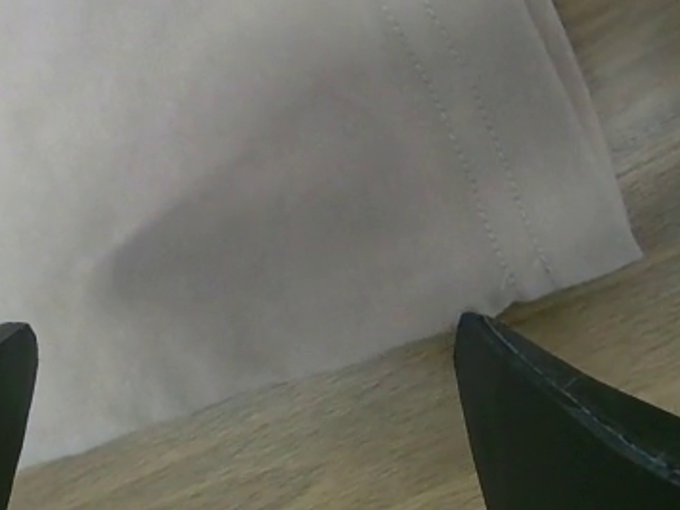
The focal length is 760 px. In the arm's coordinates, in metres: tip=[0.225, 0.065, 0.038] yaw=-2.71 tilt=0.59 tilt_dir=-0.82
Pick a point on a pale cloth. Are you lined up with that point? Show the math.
Pale cloth: pixel (179, 73)
Where the gripper would land: (262, 304)
Gap right in the picture ≈ -0.016 m
Gap up in the picture ≈ 0.049 m
Picture right, in the arm's axes = (cos(yaw), sin(yaw)) = (cos(-2.71), sin(-2.71)) = (-0.908, -0.418)
Picture up, in the arm's axes = (-sin(yaw), cos(yaw)) = (0.418, -0.908)
Move = gap right × picture right + gap up × picture up = -0.016 × (-0.908, -0.418) + 0.049 × (0.418, -0.908) = (0.035, -0.038) m
Goal = tip + move = (0.225, 0.065) + (0.035, -0.038) = (0.260, 0.027) m
Distance to move = √(0.035² + (-0.038)²) = 0.052 m
Lined up (within 0.02 m)? 0.052 ≥ 0.02, so no
